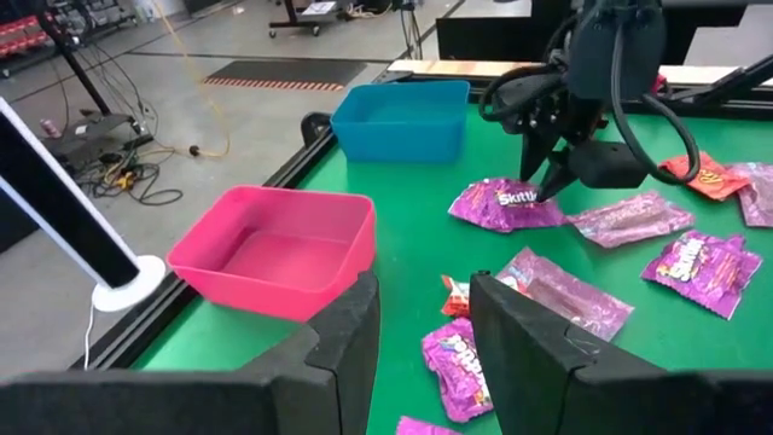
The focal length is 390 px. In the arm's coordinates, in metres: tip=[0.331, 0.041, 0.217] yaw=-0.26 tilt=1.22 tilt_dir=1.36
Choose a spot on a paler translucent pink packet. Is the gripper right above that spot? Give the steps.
Paler translucent pink packet: at (643, 216)
Spot straight below the gripper: below the image
Gap right in the image ≈ 0.231 m
Gap up in the image ≈ 0.245 m
Image right, in the arm's axes = (cos(yaw), sin(yaw)) = (cos(-0.26), sin(-0.26)) = (0.966, -0.257)
Image up, in the arm's axes = (-sin(yaw), cos(yaw)) = (0.257, 0.966)
Move = gap right × image right + gap up × image up = 0.231 × (0.966, -0.257) + 0.245 × (0.257, 0.966) = (0.286, 0.177) m
Target = tip + move = (0.331, 0.041) + (0.286, 0.177) = (0.617, 0.218) m
Distance to move = √(0.286² + 0.177²) = 0.336 m
Lined up (within 0.02 m)? 0.336 ≥ 0.02, so no
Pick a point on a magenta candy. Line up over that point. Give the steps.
Magenta candy: at (498, 204)
Spot straight below the gripper: below the image
Gap right in the image ≈ 0.089 m
Gap up in the image ≈ 0.284 m
Image right, in the arm's axes = (cos(yaw), sin(yaw)) = (cos(-0.26), sin(-0.26)) = (0.966, -0.257)
Image up, in the arm's axes = (-sin(yaw), cos(yaw)) = (0.257, 0.966)
Move = gap right × image right + gap up × image up = 0.089 × (0.966, -0.257) + 0.284 × (0.257, 0.966) = (0.159, 0.251) m
Target = tip + move = (0.331, 0.041) + (0.159, 0.251) = (0.490, 0.292) m
Distance to move = √(0.159² + 0.251²) = 0.297 m
Already lined up (within 0.02 m)? 0.297 ≥ 0.02, so no
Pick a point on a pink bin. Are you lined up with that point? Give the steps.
Pink bin: at (274, 251)
Spot straight below the gripper: below the image
Gap right in the image ≈ -0.173 m
Gap up in the image ≈ 0.255 m
Image right, in the arm's axes = (cos(yaw), sin(yaw)) = (cos(-0.26), sin(-0.26)) = (0.966, -0.257)
Image up, in the arm's axes = (-sin(yaw), cos(yaw)) = (0.257, 0.966)
Move = gap right × image right + gap up × image up = -0.173 × (0.966, -0.257) + 0.255 × (0.257, 0.966) = (-0.102, 0.291) m
Target = tip + move = (0.331, 0.041) + (-0.102, 0.291) = (0.229, 0.332) m
Distance to move = √((-0.102)² + 0.291²) = 0.308 m
Lined up (within 0.02 m)? 0.308 ≥ 0.02, so no
